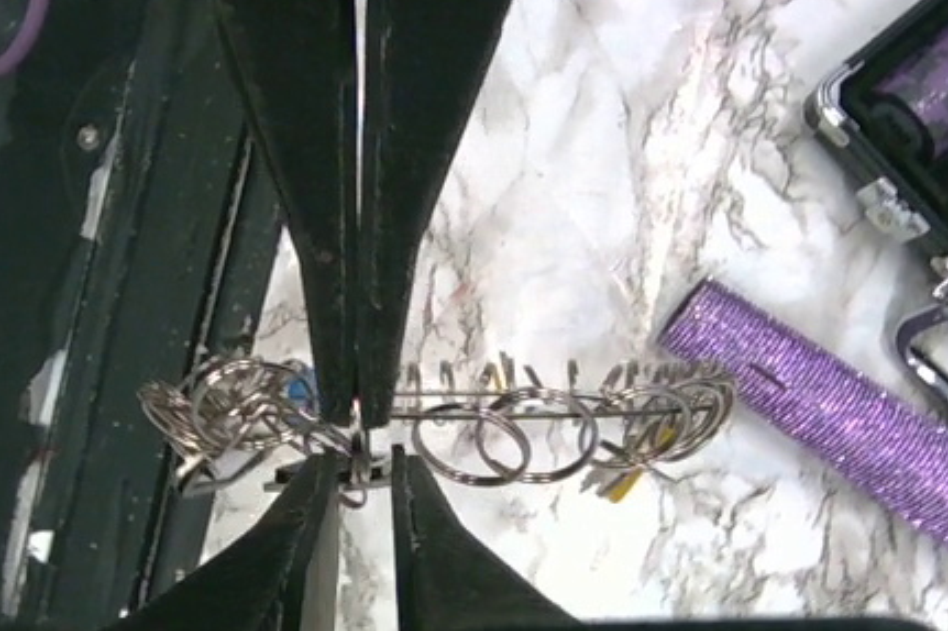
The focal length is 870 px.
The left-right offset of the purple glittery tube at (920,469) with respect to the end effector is 21 cm right.
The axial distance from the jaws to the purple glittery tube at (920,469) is 10 cm.
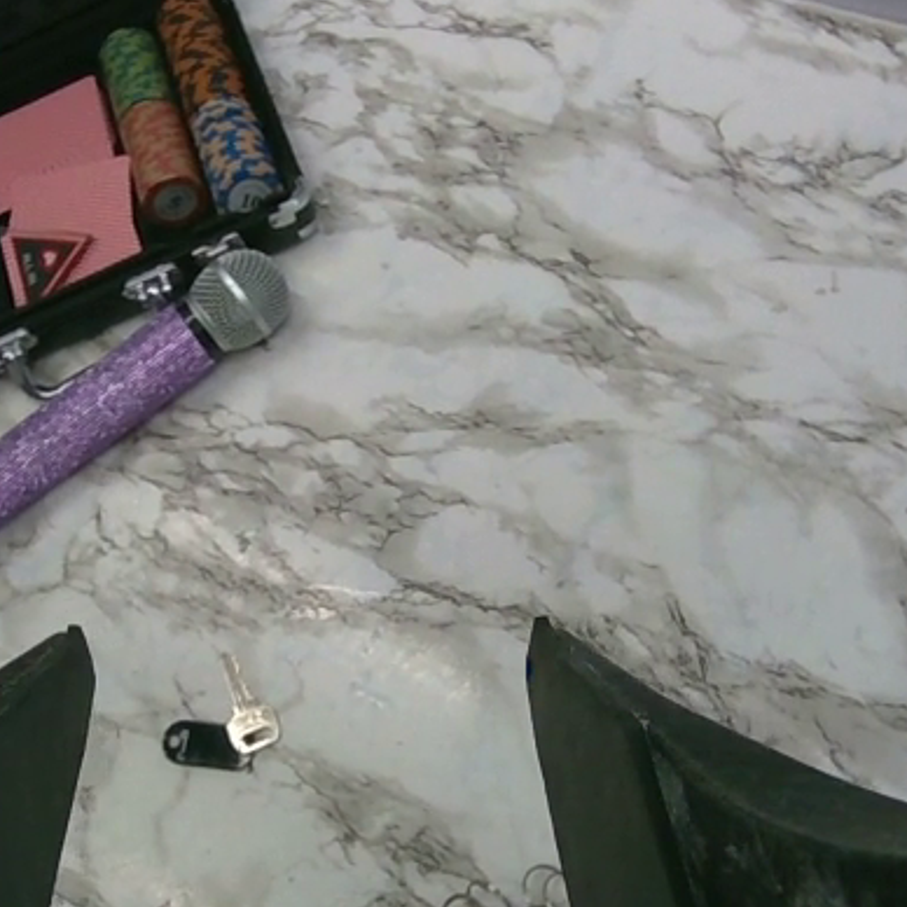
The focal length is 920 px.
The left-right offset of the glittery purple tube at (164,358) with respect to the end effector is 9 cm left.
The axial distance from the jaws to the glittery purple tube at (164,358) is 31 cm.
